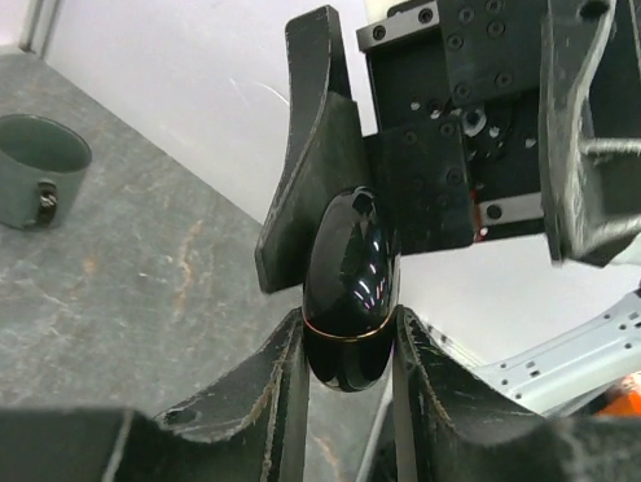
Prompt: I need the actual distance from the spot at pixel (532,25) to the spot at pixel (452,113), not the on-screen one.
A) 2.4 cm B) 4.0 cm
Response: B

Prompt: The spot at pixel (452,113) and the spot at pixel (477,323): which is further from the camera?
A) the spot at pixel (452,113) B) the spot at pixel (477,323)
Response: B

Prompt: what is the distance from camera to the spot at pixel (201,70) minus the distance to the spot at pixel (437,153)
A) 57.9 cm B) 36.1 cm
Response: A

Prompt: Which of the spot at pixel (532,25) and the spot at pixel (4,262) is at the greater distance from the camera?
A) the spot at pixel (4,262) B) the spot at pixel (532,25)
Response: A

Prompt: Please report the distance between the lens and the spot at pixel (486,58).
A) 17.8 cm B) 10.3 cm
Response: A

